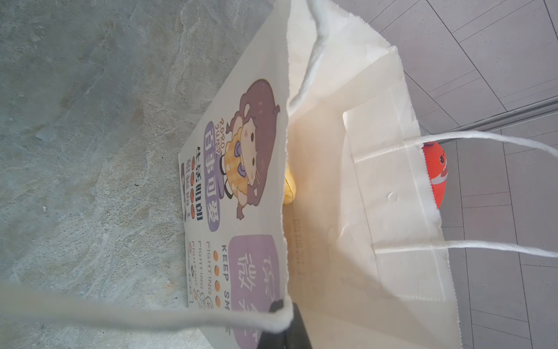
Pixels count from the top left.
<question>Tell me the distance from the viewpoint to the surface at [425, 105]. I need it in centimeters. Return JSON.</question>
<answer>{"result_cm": 74.0}</answer>
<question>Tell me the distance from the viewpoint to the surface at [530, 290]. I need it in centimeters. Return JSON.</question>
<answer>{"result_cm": 59.4}</answer>
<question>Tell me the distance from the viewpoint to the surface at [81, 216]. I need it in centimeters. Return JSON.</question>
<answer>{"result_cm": 26.3}</answer>
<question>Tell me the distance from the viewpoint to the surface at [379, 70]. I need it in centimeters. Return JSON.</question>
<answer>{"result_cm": 21.8}</answer>
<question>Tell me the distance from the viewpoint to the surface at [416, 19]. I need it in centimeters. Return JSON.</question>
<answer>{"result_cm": 52.4}</answer>
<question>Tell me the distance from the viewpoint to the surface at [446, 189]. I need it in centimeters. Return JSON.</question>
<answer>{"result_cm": 85.5}</answer>
